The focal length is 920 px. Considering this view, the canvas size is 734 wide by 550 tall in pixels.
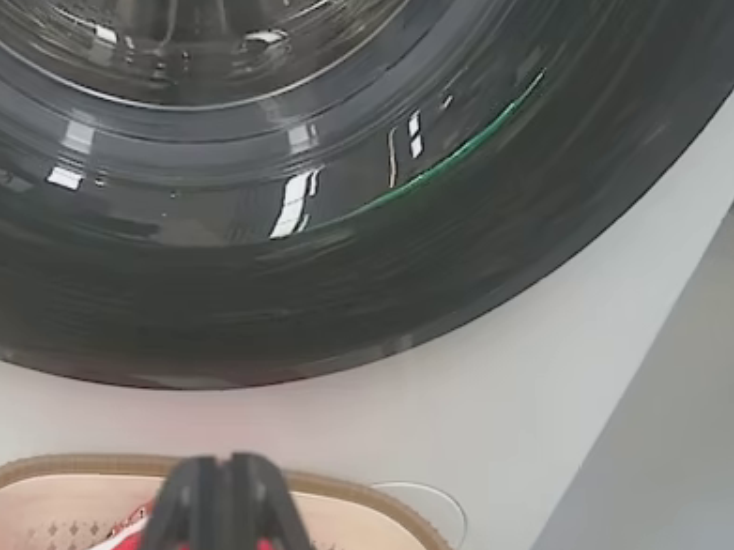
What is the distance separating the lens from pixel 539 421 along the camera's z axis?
569mm

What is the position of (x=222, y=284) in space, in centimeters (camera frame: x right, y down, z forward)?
(-6.8, 0.5, 43.8)

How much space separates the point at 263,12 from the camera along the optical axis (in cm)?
44.2

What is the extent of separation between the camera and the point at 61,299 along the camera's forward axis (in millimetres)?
425

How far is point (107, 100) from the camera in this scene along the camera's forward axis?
1.461 ft

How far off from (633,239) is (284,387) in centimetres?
20.0

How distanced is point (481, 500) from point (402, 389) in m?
0.118

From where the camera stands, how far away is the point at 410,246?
0.441 m

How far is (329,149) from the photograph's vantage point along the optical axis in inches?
18.02

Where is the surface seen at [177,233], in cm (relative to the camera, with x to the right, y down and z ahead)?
(-8.8, -1.9, 43.1)

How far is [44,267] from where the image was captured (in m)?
0.417

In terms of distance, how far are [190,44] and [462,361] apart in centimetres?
22.8

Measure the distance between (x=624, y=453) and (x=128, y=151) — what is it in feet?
2.079

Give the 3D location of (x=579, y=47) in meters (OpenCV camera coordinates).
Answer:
(0.087, -0.092, 0.409)

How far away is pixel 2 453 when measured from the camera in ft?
1.691

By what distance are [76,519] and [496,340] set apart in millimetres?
269

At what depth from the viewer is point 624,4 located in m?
0.401
